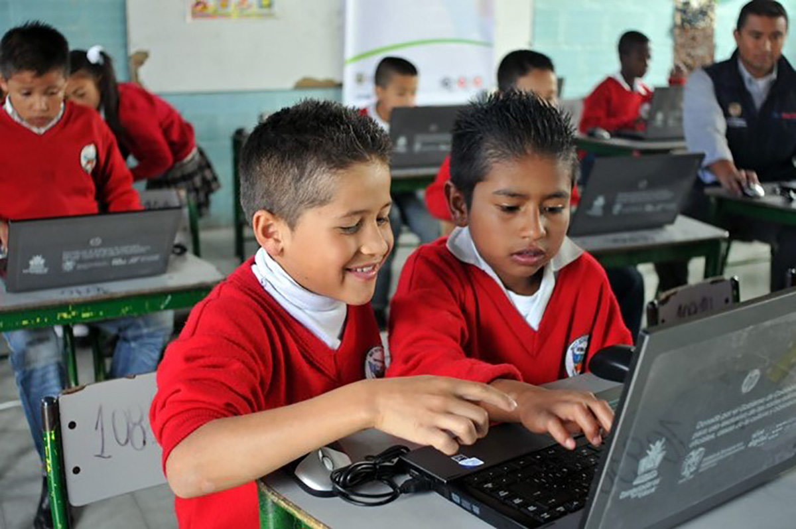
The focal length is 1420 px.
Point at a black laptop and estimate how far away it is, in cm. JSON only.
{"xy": [634, 193], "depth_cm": 335.1}
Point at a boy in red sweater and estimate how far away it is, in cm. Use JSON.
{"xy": [509, 273], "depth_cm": 215.8}
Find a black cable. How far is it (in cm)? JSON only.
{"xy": [375, 474], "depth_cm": 168.2}
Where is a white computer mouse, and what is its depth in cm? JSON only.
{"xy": [320, 470], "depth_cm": 168.0}
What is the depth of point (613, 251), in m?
3.307
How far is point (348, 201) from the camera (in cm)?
184.7
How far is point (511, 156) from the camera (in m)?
2.152
